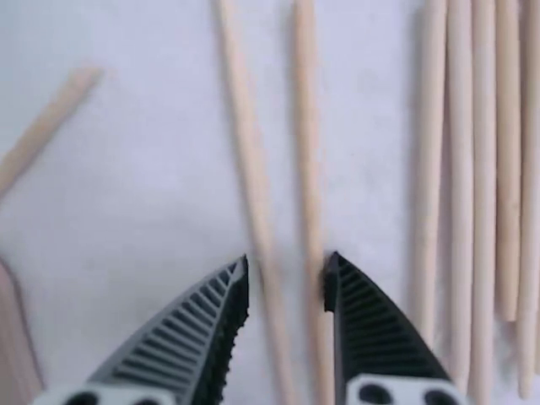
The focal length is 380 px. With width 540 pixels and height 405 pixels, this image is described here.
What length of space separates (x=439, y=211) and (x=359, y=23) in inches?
2.36

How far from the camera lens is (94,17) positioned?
0.350 ft

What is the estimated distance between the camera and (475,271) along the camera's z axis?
0.118 m

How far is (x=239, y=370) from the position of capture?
13.8cm

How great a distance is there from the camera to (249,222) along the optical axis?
0.123 m

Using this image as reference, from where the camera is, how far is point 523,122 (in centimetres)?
10.7

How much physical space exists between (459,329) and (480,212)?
39 mm

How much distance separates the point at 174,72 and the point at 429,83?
0.072 metres

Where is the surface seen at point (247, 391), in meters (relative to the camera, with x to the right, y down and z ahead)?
(-0.005, 0.070, 0.141)

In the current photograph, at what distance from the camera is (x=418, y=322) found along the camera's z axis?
0.128m

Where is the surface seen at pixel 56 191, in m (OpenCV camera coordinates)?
(-0.065, -0.003, 0.122)

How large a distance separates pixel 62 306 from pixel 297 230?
0.087m

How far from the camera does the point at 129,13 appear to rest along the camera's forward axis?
0.106 m

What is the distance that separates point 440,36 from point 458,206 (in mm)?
48

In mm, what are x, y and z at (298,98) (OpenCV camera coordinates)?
(10, -29, 110)

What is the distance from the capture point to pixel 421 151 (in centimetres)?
11.3

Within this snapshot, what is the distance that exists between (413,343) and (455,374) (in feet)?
0.173

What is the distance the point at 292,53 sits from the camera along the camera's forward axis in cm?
10.7
